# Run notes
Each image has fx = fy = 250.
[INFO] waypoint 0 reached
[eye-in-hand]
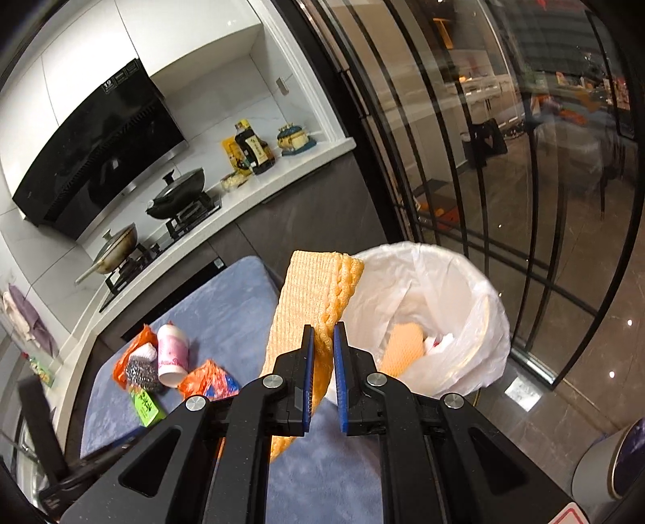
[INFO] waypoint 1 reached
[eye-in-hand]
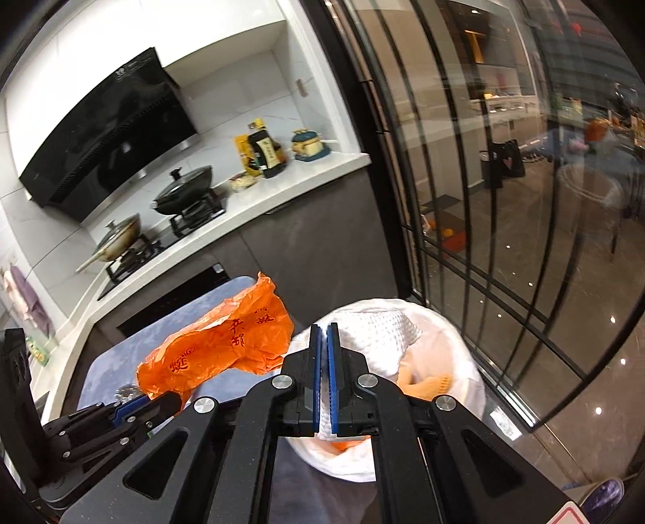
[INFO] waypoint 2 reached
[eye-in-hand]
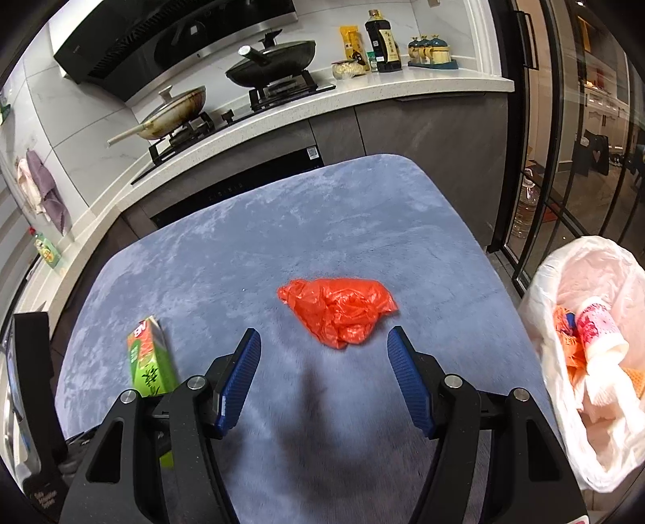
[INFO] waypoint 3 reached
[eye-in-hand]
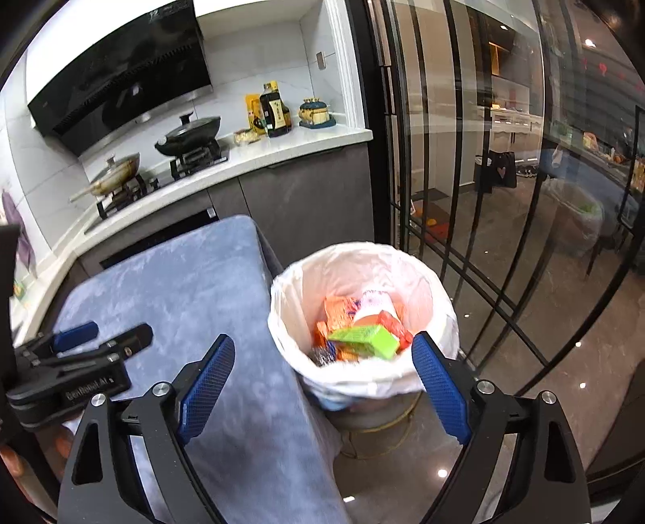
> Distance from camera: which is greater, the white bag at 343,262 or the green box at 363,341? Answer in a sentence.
Seen from the camera, of the white bag at 343,262 and the green box at 363,341 the further one is the white bag.
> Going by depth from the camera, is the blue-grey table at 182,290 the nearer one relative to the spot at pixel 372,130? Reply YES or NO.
YES
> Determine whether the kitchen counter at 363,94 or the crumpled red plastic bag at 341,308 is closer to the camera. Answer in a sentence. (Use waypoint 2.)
Out of the kitchen counter at 363,94 and the crumpled red plastic bag at 341,308, closest to the camera is the crumpled red plastic bag.
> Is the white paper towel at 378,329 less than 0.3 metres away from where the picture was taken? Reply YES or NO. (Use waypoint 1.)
YES
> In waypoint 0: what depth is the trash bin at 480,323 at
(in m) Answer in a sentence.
Measured from the camera, the trash bin at 480,323 is 0.229 metres away.
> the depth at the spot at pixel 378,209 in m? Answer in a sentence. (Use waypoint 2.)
The spot at pixel 378,209 has a depth from the camera of 0.262 metres.
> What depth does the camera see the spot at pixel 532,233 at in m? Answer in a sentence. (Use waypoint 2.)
The spot at pixel 532,233 is at a depth of 0.669 metres.
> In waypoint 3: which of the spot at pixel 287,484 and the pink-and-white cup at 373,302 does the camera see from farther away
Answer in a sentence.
Of the pair the spot at pixel 287,484 and the pink-and-white cup at 373,302, the one farther out is the pink-and-white cup at 373,302.
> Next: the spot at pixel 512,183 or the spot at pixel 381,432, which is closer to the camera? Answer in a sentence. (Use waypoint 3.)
Out of the spot at pixel 512,183 and the spot at pixel 381,432, closest to the camera is the spot at pixel 512,183.
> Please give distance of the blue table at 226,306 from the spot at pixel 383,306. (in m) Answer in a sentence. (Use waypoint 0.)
The straight-line distance between the blue table at 226,306 and the spot at pixel 383,306 is 0.295 metres.
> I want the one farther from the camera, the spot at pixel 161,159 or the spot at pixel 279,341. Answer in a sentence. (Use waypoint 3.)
Of the spot at pixel 161,159 and the spot at pixel 279,341, the camera is farther from the spot at pixel 161,159.
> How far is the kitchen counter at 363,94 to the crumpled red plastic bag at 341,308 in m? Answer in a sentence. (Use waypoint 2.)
In the real scene, the kitchen counter at 363,94 and the crumpled red plastic bag at 341,308 are separated by 0.570 metres, point to point.
